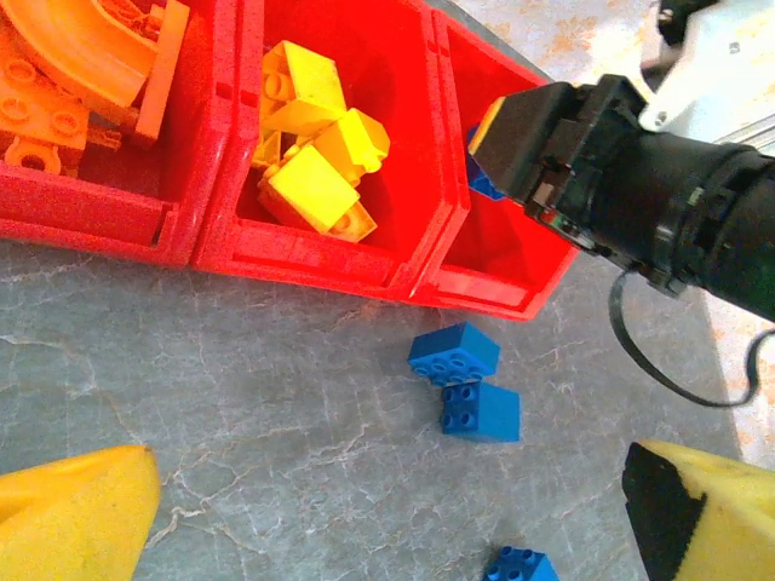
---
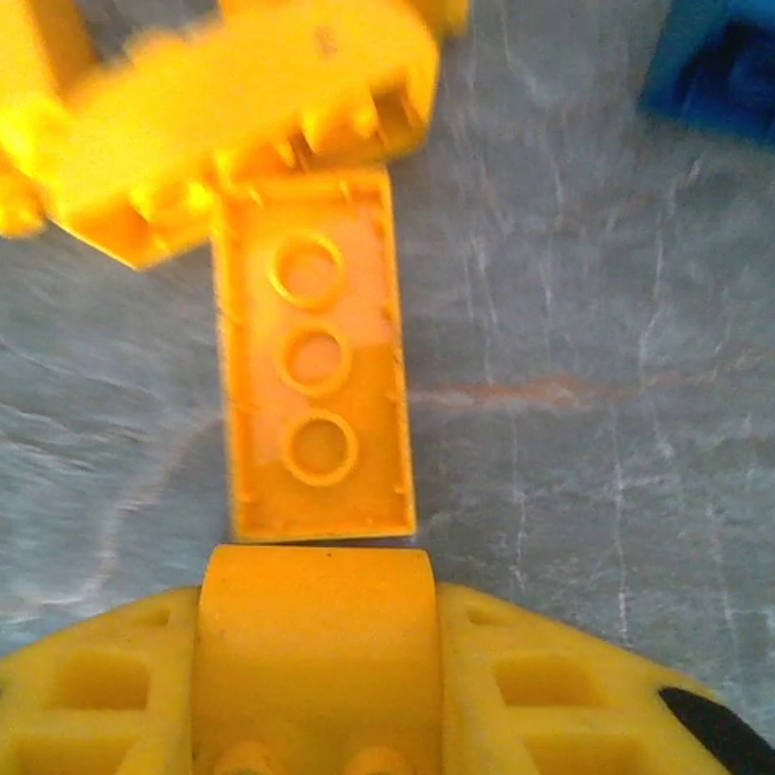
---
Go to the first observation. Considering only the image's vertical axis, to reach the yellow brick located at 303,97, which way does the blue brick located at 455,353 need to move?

Up

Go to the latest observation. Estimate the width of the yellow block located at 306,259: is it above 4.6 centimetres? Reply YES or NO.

NO

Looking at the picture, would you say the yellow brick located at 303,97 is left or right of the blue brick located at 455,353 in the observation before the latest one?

Left

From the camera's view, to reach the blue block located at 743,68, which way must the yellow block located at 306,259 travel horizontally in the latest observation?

Right

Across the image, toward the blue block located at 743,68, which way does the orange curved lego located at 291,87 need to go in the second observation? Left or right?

Right

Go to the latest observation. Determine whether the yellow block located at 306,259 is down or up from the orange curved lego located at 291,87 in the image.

Down

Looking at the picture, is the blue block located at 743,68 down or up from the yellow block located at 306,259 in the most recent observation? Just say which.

Up

